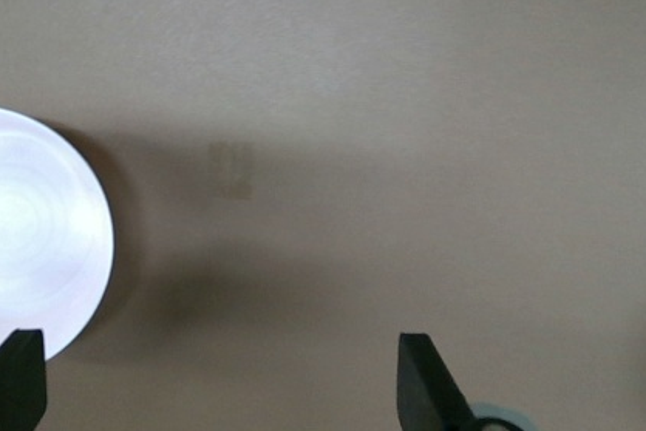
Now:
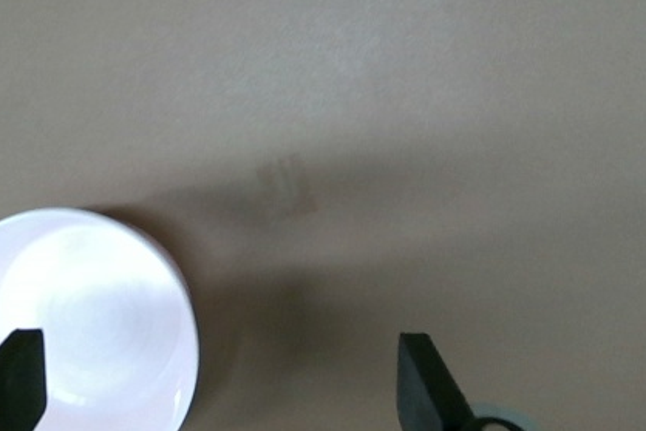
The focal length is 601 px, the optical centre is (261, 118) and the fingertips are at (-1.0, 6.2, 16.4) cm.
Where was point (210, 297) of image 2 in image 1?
[127, 242]
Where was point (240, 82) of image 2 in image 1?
[226, 61]
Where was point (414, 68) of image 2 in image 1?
[380, 109]
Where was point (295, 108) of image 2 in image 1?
[265, 104]
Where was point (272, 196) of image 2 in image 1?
[215, 173]
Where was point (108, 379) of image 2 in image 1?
[0, 283]
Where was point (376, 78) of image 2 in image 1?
[345, 104]
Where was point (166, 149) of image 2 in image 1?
[135, 94]
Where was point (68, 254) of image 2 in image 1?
[6, 156]
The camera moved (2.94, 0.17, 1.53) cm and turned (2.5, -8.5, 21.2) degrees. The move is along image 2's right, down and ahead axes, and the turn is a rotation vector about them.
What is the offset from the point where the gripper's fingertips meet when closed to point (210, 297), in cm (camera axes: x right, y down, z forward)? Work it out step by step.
Match in image 1: (127, 242)
Lens distortion: small
Corrected for the turn = (127, 242) rotated by (-2.5, 8.5, -21.2) degrees = (273, 291)
Shift in x = 273 - 210 = 63 px
Pixels from centre = 273 - 261 = 12 px
Depth = (focal length · move right - pixels from centre · move ahead) / shift = (601 · 2.94 - 12 · 1.53) / 63 = (1766.94 - 18.36) / 63 = 1748.58 / 63 = 27.8 cm
Right of the camera = (x - centre x) · depth / focal length = (210 - 261) · 27.8 / 601 = -2.4 cm
Down from the camera = (y - centre y) · depth / focal length = (297 - 118) · 27.8 / 601 = 8.3 cm
Offset = (right, down, depth) - fingertips = (-2.4, 8.3, 27.8) - (-1.0, 6.2, 16.4) = (-1.4, 2.1, 11.4) cm
Between the fingers? no
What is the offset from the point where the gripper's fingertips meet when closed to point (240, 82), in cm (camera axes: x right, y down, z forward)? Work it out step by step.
Match in image 1: (226, 61)
Lens distortion: small
Corrected for the turn = (226, 61) rotated by (-2.5, 8.5, -21.2) degrees = (300, 87)
Shift in x = 300 - 240 = 60 px
Pixels from centre = 300 - 261 = 39 px
Depth = (focal length · move right - pixels from centre · move ahead) / shift = (601 · 2.94 - 39 · 1.53) / 60 = (1766.94 - 59.67) / 60 = 1707.27 / 60 = 28.5 cm
Right of the camera = (x - centre x) · depth / focal length = (240 - 261) · 28.5 / 601 = -1.0 cm
Down from the camera = (y - centre y) · depth / focal length = (82 - 118) · 28.5 / 601 = -1.7 cm
Offset = (right, down, depth) - fingertips = (-1.0, -1.7, 28.5) - (-1.0, 6.2, 16.4) = (0.0, -7.9, 12.1) cm
Between the fingers? no
